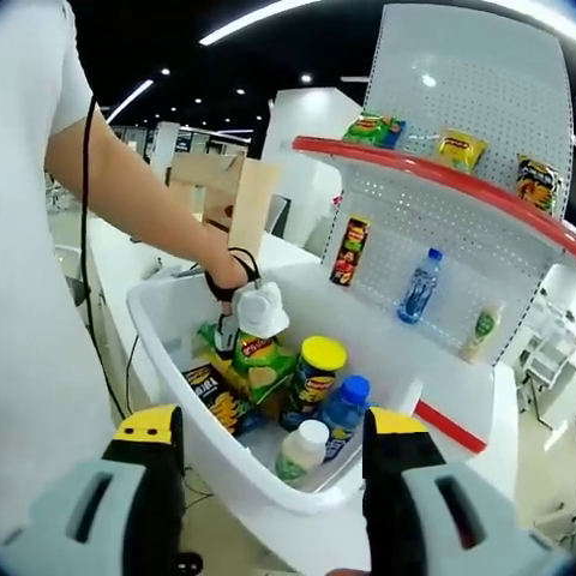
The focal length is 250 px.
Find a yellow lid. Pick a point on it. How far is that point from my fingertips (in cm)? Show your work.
Where the fingertips would meet: at (299, 391), depth ≈ 12.8 cm
Yellow lid: at (323, 353), depth ≈ 36.7 cm
Ahead = object depth − fingertip depth = 36.7 − 12.8 = 23.9 cm
Right of the fingertips ≈ 5.6 cm
Down from the fingertips ≈ 4.2 cm
Total distance = √(ahead² + right² + down²) = √(23.9² + 5.6² + 4.2²) = 24.9 cm
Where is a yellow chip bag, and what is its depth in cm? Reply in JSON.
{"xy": [460, 150], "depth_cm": 40.5}
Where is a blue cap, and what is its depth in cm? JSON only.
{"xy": [355, 389], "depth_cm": 30.9}
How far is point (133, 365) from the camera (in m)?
0.477
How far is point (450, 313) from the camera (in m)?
0.599
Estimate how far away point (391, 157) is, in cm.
39.6
